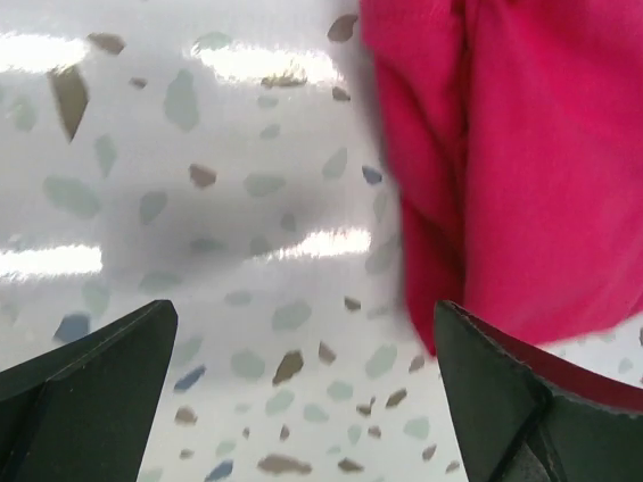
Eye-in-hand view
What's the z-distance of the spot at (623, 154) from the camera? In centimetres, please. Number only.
19.3
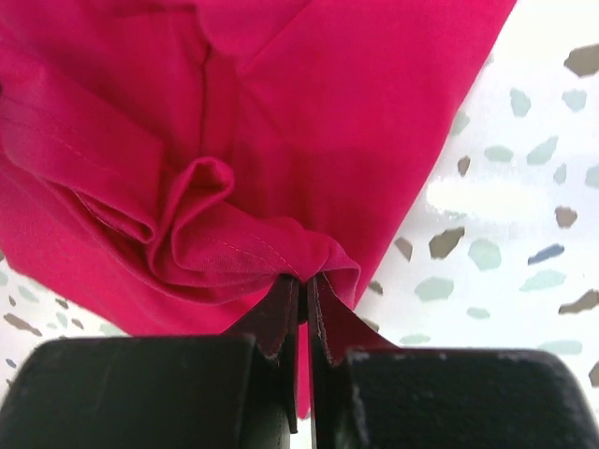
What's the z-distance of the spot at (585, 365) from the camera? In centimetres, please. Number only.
19.3
